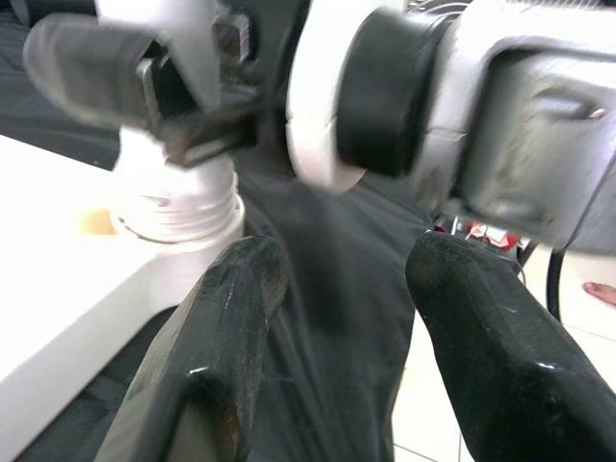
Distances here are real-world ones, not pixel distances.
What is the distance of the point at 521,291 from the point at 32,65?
132 millimetres

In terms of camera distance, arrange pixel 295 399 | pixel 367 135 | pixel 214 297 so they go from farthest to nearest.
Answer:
pixel 295 399, pixel 367 135, pixel 214 297

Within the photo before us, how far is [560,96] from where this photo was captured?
7.2 cm

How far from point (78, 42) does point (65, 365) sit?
98mm

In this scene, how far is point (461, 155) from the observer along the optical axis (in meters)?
0.089

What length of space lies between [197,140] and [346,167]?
38 millimetres

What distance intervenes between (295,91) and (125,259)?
4.06 inches

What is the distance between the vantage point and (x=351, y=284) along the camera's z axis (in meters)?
0.190

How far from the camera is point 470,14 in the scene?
8.2 cm

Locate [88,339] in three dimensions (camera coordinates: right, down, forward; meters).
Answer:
(-0.077, 0.038, 0.134)

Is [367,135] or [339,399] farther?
[339,399]

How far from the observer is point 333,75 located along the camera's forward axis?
89 mm

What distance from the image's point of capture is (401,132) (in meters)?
0.089

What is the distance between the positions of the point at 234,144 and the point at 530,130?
0.233ft

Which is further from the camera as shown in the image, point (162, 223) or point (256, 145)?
point (162, 223)

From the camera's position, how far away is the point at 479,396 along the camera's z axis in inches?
2.52

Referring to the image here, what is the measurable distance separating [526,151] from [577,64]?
1.7 centimetres

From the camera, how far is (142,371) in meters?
0.060

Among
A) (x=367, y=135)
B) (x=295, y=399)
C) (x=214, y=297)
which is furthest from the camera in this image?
(x=295, y=399)

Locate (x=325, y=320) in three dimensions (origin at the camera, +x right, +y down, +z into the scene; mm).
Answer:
(6, 39, 168)

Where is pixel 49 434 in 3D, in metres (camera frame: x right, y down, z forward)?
(-0.082, 0.064, 0.121)

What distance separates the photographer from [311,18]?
89mm

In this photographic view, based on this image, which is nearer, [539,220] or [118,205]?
[539,220]
